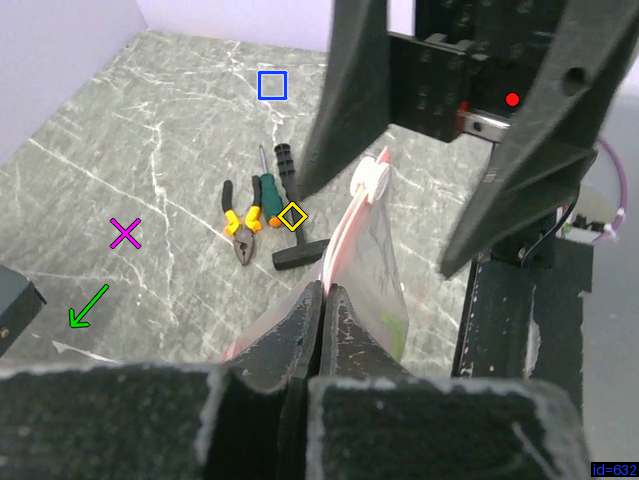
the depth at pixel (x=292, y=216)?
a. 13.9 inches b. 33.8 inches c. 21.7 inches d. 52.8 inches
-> c
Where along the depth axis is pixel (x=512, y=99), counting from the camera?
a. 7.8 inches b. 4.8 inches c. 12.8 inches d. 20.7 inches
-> a
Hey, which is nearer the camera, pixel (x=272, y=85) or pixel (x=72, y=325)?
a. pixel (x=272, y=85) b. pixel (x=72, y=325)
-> b
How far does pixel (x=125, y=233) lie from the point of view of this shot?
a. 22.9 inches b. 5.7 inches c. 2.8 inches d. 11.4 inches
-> a
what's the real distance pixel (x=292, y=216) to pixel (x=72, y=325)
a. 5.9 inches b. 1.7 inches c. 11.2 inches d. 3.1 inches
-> c
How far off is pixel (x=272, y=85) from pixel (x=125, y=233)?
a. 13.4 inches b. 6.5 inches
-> a
